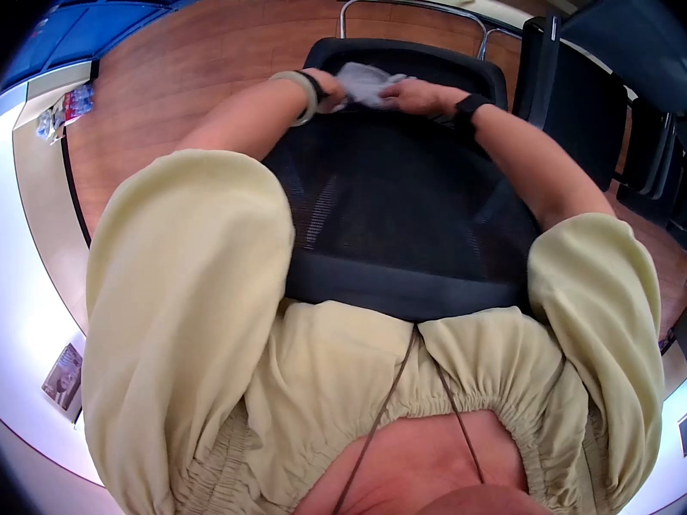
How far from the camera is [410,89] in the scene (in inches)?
12.21

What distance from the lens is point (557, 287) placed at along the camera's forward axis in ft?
0.434

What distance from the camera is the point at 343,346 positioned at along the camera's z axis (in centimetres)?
14.3

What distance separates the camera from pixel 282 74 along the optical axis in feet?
0.811

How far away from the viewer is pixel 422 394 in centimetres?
14.0

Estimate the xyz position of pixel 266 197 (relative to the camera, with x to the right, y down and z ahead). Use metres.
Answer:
(-0.047, -0.037, 0.155)

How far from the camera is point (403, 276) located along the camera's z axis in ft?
0.612

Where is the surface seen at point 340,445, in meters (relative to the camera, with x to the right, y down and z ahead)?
(-0.003, 0.104, 0.120)

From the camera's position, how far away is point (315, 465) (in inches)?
4.16

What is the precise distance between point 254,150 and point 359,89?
27.7 centimetres

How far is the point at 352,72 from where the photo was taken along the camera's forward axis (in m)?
0.424

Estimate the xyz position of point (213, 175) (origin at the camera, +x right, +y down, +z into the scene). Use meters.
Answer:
(-0.077, -0.049, 0.137)

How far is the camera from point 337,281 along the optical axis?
18.9cm
